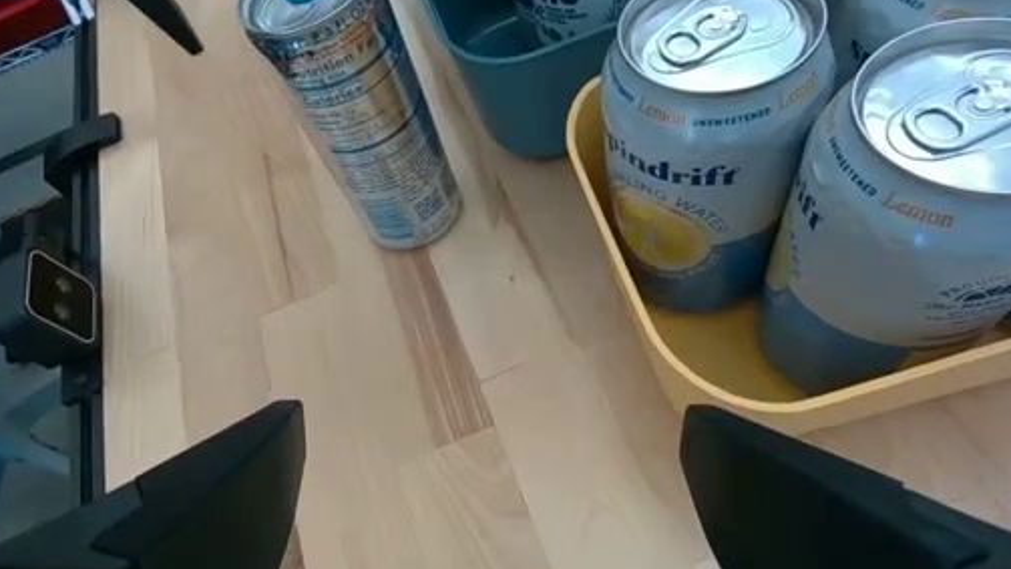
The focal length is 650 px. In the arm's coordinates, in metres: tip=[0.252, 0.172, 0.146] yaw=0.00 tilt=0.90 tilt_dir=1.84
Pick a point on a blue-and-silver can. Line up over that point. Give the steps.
Blue-and-silver can: pixel (929, 212)
Going straight down, the gripper lands at: (596, 551)
Gap right in the picture ≈ 0.092 m
Gap up in the picture ≈ 0.054 m
Picture right, in the arm's axes = (cos(yaw), sin(yaw)) = (cos(0.00), sin(0.00)) = (1.000, 0.000)
Picture up, in the arm's axes = (-sin(yaw), cos(yaw)) = (0.000, 1.000)
Move = gap right × picture right + gap up × picture up = 0.092 × (1.000, 0.000) + 0.054 × (0.000, 1.000) = (0.092, 0.054) m
New position = tip + move = (0.252, 0.172) + (0.092, 0.054) = (0.344, 0.226) m
Distance to move = √(0.092² + 0.054²) = 0.107 m
Lined up to begin with (within 0.02 m)? 0.107 ≥ 0.02, so no
